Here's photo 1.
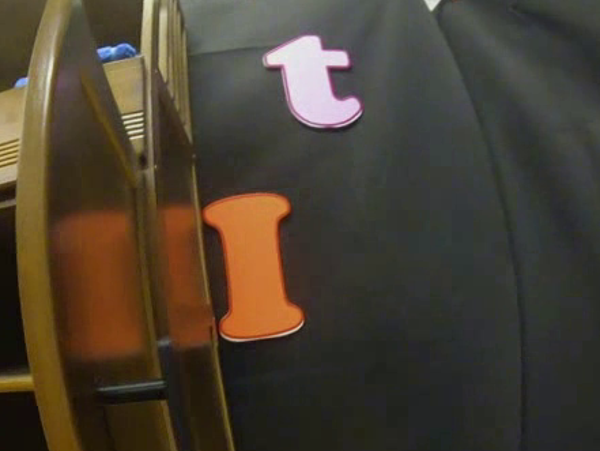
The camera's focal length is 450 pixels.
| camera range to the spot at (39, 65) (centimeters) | 15.1 |
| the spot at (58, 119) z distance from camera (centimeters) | 15.8 |
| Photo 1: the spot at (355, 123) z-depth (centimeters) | 100.0 |
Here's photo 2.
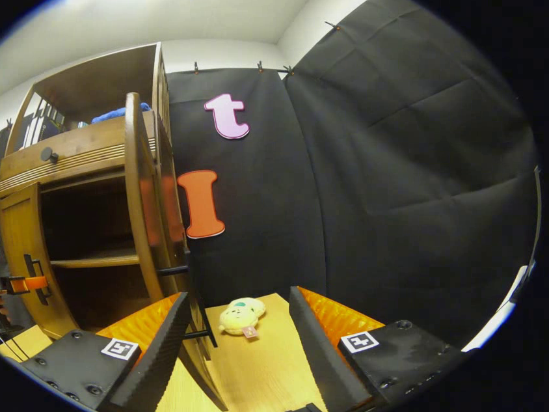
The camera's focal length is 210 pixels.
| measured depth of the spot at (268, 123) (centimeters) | 103.9 |
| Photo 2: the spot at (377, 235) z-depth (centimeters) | 79.4 |
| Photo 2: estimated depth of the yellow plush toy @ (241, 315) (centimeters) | 60.3 |
